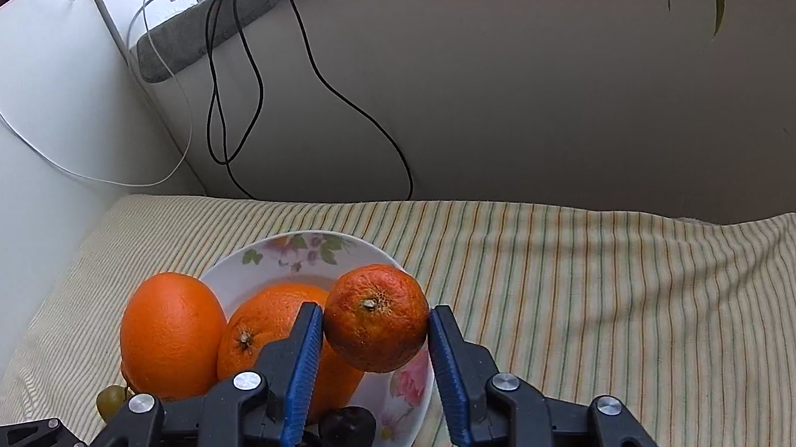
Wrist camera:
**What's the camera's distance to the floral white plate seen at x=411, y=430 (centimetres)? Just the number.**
12.4

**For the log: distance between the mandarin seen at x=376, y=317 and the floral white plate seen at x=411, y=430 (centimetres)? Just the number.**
5.7

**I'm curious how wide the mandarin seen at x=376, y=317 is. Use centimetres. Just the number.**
3.7

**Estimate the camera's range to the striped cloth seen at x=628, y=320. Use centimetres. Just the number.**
14.9

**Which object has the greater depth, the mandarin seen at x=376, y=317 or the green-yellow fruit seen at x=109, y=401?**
green-yellow fruit

